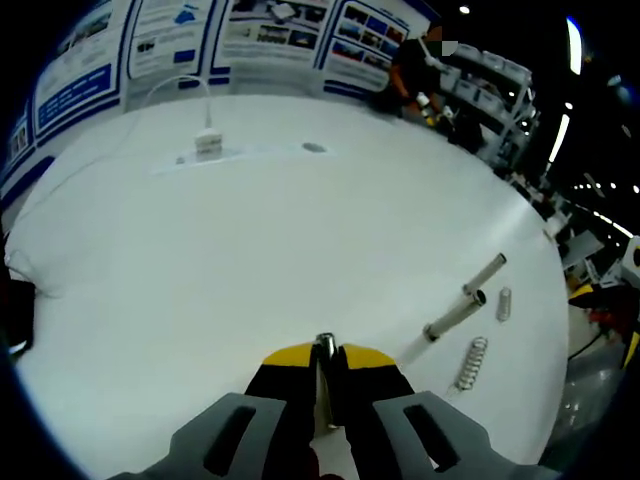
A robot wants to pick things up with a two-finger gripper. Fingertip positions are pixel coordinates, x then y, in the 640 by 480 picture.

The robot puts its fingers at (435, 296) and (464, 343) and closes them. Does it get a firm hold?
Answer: Yes

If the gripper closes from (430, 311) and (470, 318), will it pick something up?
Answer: Yes

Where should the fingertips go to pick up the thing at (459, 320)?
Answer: [[452, 293], [456, 348]]

